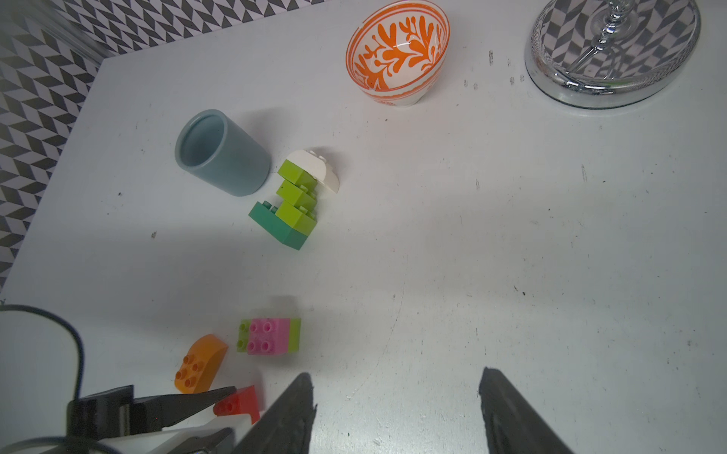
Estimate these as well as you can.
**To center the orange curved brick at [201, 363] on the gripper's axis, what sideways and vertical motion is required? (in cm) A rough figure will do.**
The sideways and vertical offset from the gripper's axis to the orange curved brick at [201, 363] is 19 centimetres to the left and 14 centimetres down.

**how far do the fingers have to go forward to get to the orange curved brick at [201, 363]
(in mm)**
Close to 120 millimetres.

